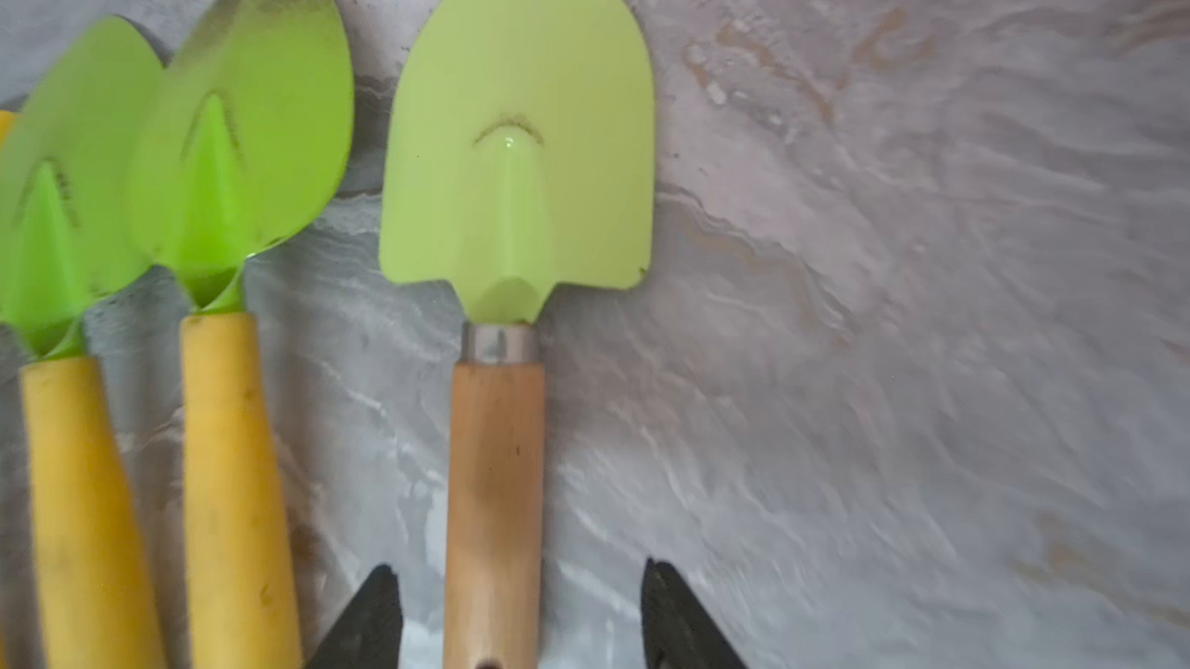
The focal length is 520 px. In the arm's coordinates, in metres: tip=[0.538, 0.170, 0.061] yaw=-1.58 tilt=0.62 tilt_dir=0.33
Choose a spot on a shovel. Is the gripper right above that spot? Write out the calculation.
Shovel: pixel (518, 202)
Going straight down, the gripper lands at: (566, 529)
Offset right in the picture: about -0.009 m
Offset up in the picture: about 0.076 m
Picture right, in the arm's axes = (cos(yaw), sin(yaw)) = (cos(-1.58), sin(-1.58)) = (-0.009, -1.000)
Picture up, in the arm's axes = (-sin(yaw), cos(yaw)) = (1.000, -0.009)
Move = offset right * picture right + offset up * picture up = -0.009 * (-0.009, -1.000) + 0.076 * (1.000, -0.009) = (0.076, 0.008) m
New position = tip + move = (0.538, 0.170) + (0.076, 0.008) = (0.614, 0.178) m
Distance to move = sqrt(0.076^2 + 0.008^2) = 0.076 m
Lined up (within 0.02 m)? 0.076 >= 0.02, so no
